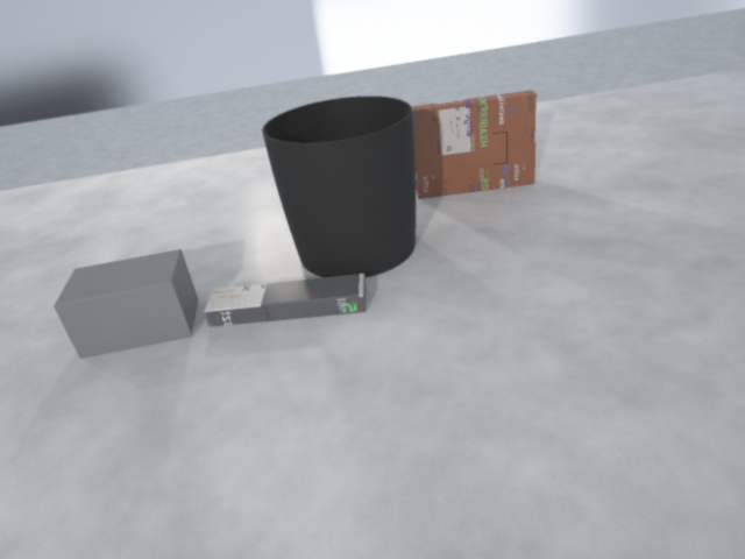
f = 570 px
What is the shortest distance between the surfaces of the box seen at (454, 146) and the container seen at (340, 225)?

4.1 cm

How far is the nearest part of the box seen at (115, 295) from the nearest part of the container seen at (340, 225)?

7.1 cm

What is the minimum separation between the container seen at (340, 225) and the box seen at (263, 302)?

1.3 cm

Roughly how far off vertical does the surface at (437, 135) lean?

0°

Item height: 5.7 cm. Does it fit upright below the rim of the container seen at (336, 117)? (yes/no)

yes

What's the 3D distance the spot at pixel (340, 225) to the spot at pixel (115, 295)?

13.9 cm

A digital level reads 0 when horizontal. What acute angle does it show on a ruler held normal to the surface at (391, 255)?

6°

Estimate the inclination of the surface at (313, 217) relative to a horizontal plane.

86°

